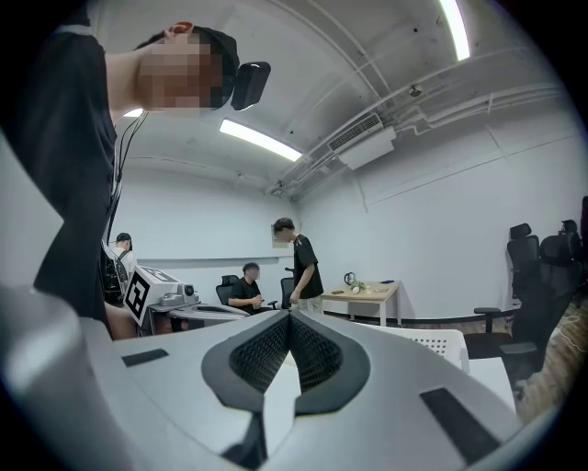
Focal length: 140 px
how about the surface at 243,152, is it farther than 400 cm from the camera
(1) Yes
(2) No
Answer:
2
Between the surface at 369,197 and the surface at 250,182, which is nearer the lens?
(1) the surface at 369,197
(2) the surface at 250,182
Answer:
1
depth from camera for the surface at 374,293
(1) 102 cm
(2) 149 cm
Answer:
2
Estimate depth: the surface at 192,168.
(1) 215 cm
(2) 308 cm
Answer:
1
